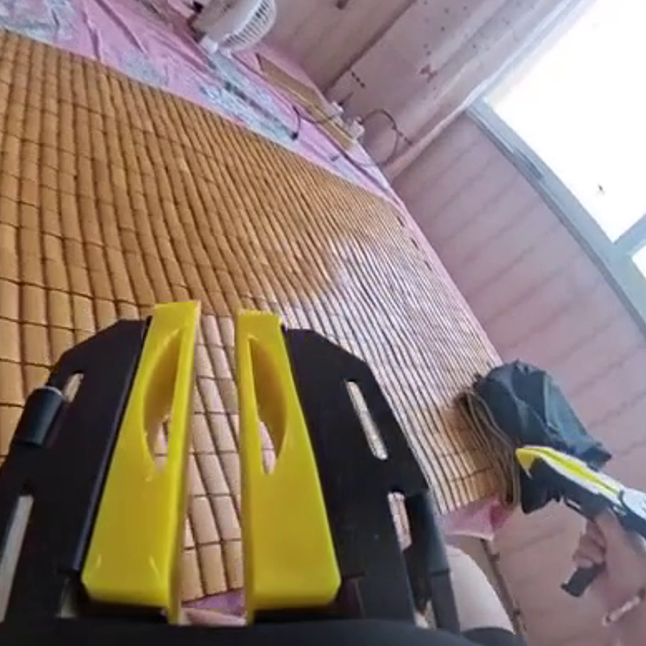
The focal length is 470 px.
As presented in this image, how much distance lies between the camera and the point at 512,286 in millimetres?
1634

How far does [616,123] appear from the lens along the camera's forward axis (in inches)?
63.29

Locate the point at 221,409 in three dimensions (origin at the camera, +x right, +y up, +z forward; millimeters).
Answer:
(-92, -81, 423)

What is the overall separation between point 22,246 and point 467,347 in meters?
0.895

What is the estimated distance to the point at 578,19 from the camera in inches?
64.46

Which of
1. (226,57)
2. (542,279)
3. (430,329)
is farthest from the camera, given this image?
(542,279)

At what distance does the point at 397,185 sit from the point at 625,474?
139.5cm

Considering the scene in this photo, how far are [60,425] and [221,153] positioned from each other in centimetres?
77.3

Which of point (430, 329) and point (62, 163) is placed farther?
point (430, 329)

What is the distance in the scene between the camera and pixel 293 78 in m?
1.560

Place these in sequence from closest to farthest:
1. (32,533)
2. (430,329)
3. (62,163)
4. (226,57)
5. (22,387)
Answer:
(32,533), (22,387), (62,163), (430,329), (226,57)

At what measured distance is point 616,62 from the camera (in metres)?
1.598

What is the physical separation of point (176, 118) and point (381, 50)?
5.411 ft

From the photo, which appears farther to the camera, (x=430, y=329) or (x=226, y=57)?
(x=226, y=57)

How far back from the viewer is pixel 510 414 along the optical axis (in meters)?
0.770

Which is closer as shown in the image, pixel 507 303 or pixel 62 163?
pixel 62 163

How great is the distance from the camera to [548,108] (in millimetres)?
1779

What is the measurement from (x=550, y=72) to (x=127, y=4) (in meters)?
1.727

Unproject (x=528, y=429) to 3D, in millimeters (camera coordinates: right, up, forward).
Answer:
(355, -179, 761)

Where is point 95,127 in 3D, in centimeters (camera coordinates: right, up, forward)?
(-30.4, 27.1, 55.3)

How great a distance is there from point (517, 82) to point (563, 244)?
0.832 meters

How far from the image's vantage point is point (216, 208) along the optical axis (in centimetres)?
64.1

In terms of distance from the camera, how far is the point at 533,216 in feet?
5.303
